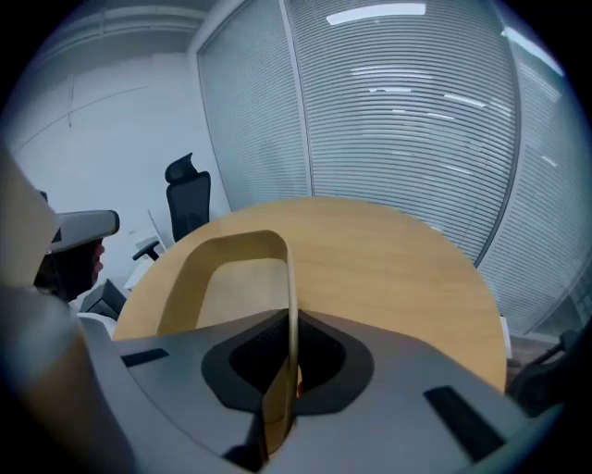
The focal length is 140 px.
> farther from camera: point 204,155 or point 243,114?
Point 204,155
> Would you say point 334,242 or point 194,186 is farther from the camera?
Point 194,186
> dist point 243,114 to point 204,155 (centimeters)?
60.0 cm
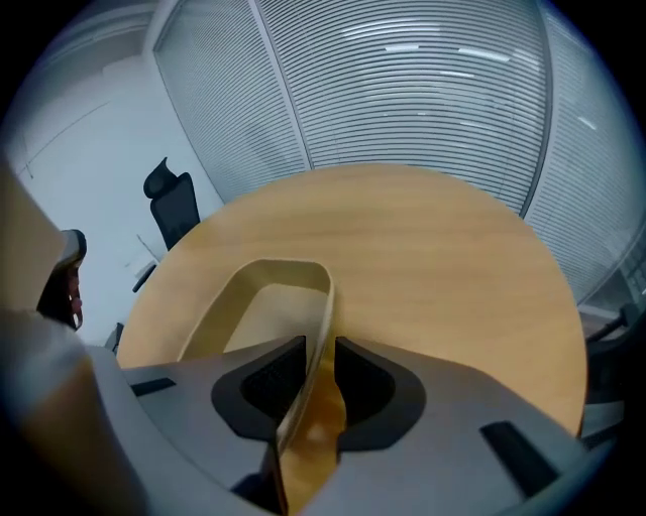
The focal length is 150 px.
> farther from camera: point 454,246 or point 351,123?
Point 351,123
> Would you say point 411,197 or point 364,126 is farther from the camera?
Point 364,126
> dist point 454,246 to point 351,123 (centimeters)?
60.3 cm
